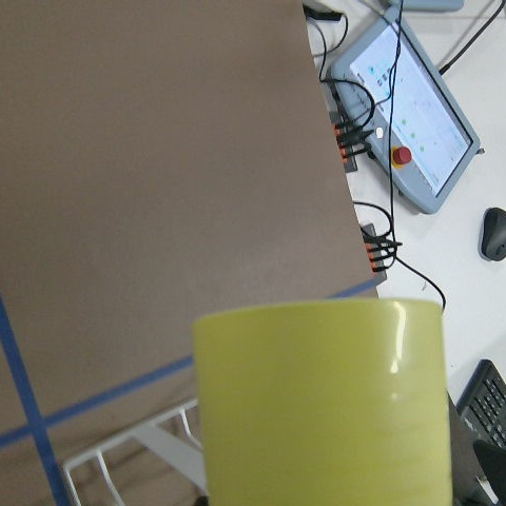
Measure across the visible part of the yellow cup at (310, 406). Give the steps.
Physical size ≈ 6.2 cm
Edges: (201, 412), (446, 399)
Apparent size = sqrt((446 - 201)^2 + (412 - 399)^2) = 245 px
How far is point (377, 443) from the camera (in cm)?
10.7
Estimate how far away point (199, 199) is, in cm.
48.8
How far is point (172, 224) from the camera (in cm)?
47.0
